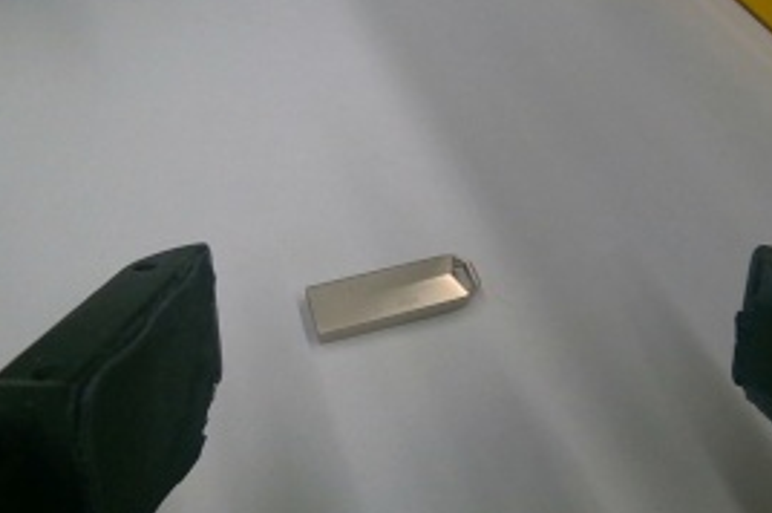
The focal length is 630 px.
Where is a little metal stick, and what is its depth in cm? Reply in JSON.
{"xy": [390, 295], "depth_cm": 14.2}
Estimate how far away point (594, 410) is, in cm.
13.1
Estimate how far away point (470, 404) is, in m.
0.130
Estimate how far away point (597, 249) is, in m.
0.157
